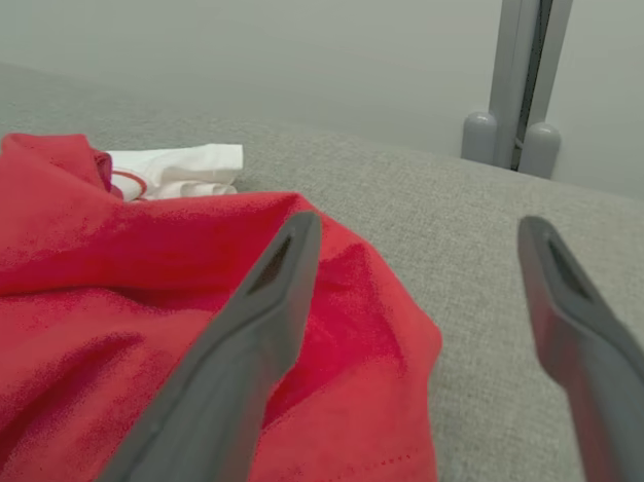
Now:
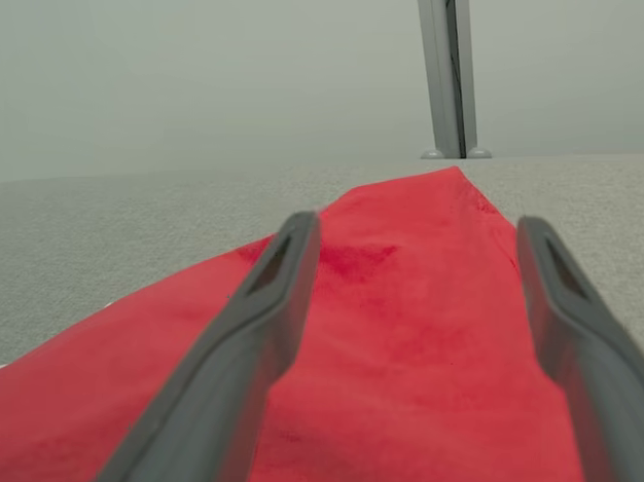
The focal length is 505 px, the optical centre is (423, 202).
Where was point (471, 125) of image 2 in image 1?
[543, 94]
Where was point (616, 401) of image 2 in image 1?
on the gripper
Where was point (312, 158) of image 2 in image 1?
[326, 86]
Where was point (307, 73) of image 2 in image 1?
out of view
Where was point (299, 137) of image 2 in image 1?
[314, 55]
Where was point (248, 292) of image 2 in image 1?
on the gripper
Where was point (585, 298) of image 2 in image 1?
on the gripper
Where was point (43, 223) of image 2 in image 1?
out of view
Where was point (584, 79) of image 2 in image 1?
out of view
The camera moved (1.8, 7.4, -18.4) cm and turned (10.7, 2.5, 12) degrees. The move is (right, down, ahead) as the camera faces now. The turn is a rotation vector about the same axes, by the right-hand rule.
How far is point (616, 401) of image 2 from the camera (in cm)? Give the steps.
In image 1: it moves with the camera, so can't triangulate
Estimated depth ≈ 6.8 cm
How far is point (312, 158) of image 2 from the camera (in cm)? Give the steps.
In image 1: (326, 86)
Lens distortion: small
Without the rotation = (326, 86) rotated by (-10.7, -2.5, -12) degrees = (293, 205)
Shift in y = 205 - 158 = 47 px
Pixels from centre = 205 - 202 = 3 px
Depth = (focal length · move down - pixels from centre · move ahead) / shift = (505 · 7.4 - 3 · (-18.4)) / 47 = (3737 - (-55.2)) / 47 = 3792.2 / 47 = 80.7 cm
